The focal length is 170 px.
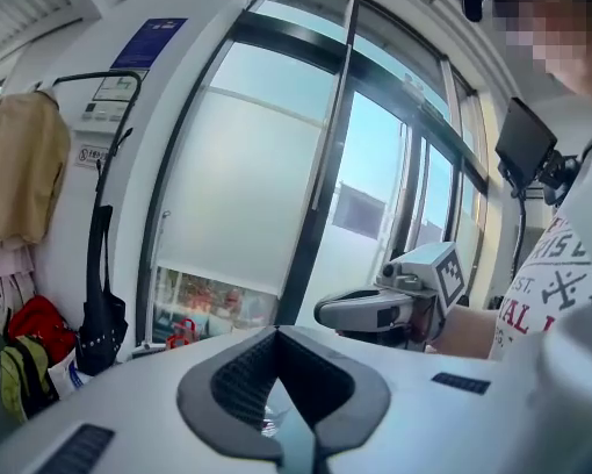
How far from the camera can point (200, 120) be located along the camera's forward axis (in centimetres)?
93.4

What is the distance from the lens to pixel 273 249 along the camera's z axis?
115.5 cm

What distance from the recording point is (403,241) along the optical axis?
140.3 cm

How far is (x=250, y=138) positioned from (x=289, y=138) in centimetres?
27.0

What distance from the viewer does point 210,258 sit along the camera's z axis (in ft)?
3.404

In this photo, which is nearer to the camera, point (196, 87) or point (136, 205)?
point (136, 205)

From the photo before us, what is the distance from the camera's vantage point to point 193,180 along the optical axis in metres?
0.962

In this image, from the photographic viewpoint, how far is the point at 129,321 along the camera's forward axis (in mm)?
726

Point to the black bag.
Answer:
(100, 336)

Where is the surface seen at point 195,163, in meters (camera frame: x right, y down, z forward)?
(-0.623, -0.475, 0.956)

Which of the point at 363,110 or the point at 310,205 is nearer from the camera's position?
the point at 310,205

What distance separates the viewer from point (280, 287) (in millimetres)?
1191

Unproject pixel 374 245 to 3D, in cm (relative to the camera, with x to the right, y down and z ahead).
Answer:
(62.5, 6.7, 135.7)

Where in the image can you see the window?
[242,177]

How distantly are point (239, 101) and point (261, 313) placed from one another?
61.26 inches

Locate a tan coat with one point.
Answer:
(21, 166)

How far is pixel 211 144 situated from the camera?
38.42 inches

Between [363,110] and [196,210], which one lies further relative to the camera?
[363,110]

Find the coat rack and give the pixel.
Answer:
(121, 73)

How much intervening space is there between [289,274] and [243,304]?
0.461 meters

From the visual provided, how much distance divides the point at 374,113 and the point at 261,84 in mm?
938
